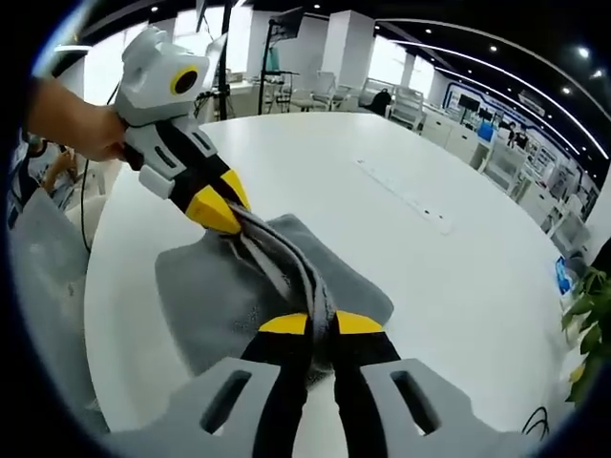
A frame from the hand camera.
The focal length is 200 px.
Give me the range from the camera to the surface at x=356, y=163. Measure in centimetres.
That's 44.6 cm.

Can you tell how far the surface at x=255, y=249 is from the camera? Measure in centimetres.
I'd say 15.0 cm.

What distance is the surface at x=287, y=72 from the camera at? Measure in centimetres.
Approximately 147.8 cm.

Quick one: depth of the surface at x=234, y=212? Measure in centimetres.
16.4 cm or so.

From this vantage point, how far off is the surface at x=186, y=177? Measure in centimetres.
I'd say 13.1 cm.

